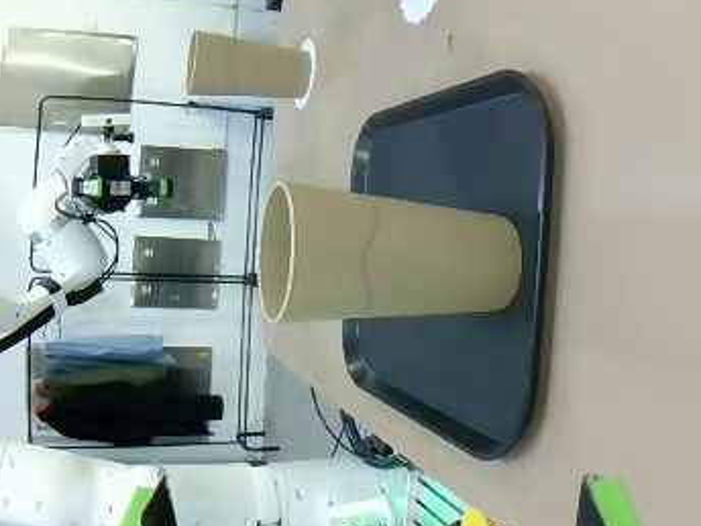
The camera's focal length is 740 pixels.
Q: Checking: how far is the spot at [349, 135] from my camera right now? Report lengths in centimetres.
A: About 80.6 centimetres.
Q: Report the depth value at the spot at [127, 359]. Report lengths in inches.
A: Depth: 155.4 inches.
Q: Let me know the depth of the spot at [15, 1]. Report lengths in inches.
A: The depth is 155.4 inches.
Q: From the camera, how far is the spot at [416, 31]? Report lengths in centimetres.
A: It's 65.0 centimetres away.
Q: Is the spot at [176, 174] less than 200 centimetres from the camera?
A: No
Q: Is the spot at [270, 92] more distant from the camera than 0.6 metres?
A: Yes
